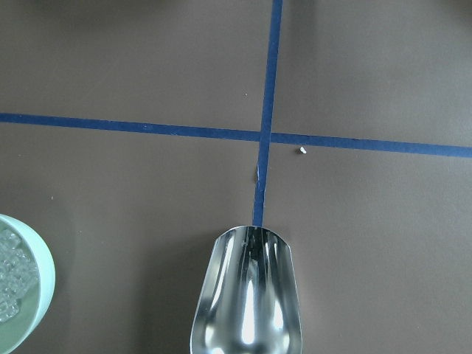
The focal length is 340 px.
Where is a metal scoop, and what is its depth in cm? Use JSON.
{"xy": [246, 295], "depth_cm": 31.5}
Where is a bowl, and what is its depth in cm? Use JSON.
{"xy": [46, 281], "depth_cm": 31.5}
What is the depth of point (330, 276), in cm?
33.2
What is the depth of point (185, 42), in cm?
35.1
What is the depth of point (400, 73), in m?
0.33
